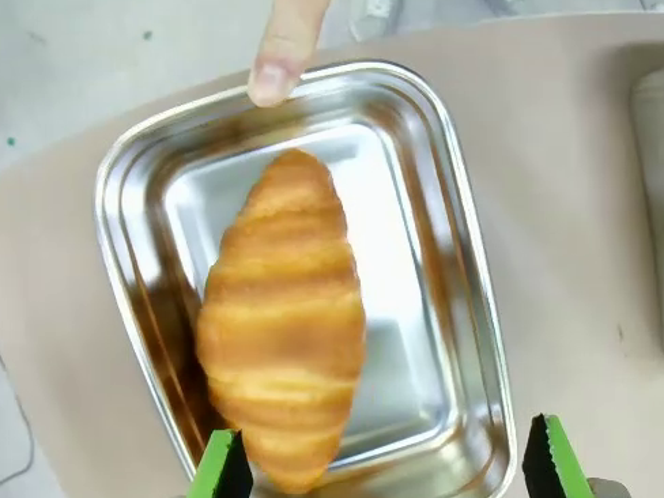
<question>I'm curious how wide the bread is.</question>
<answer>6.5 cm</answer>
